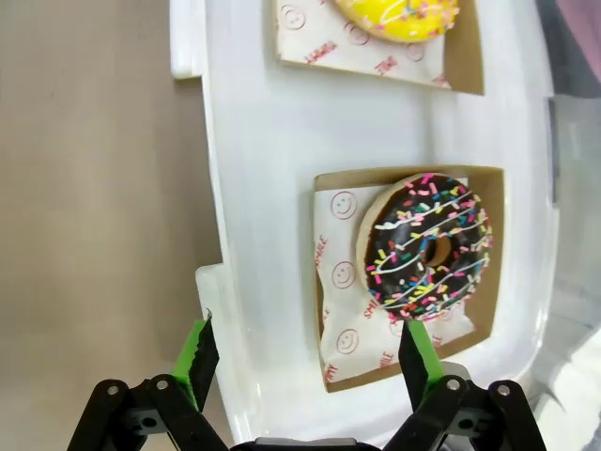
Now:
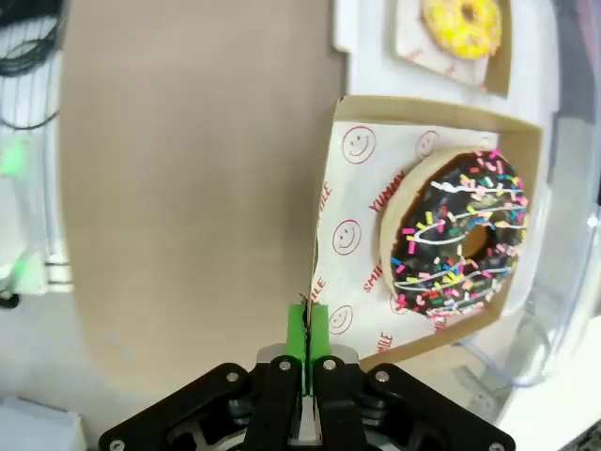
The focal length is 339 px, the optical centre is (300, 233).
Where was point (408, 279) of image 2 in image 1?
moved
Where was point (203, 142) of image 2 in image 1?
[28, 268]
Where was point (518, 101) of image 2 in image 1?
[499, 92]
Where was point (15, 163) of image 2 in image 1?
out of view
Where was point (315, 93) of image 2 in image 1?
[160, 158]
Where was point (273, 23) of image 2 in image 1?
[83, 64]
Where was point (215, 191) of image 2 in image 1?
[63, 330]
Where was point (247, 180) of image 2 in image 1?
[96, 311]
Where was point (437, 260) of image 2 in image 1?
moved
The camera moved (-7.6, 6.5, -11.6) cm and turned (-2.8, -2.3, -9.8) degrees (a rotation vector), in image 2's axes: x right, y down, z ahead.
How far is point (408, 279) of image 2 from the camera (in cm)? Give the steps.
In image 1: it moved, so can't triangulate
Depth ~ 16.1 cm
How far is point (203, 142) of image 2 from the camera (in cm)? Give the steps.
In image 1: (28, 268)
Lens distortion: too large to triangulate
Depth ~ 28.3 cm
